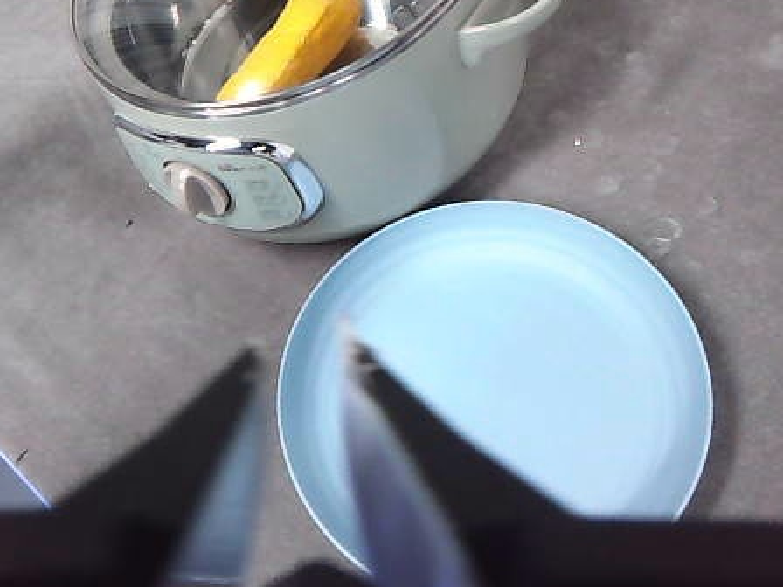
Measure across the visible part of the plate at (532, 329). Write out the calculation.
Physical span ≈ 19.8 cm
Opposite edges: (279, 404), (700, 340)
Span in the image = √((700 - 279)² + (404 - 340)²) = 426 px
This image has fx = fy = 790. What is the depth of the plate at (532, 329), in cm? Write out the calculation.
Depth = focal length · physical span / span in the image = 790 · 19.8 / 426 = 36.7 cm
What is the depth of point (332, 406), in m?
0.402
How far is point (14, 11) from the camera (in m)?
0.706
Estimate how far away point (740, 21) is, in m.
0.469
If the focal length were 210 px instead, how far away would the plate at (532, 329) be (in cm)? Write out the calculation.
Depth = focal length · physical span / span in the image = 210 · 19.8 / 426 = 9.8 cm
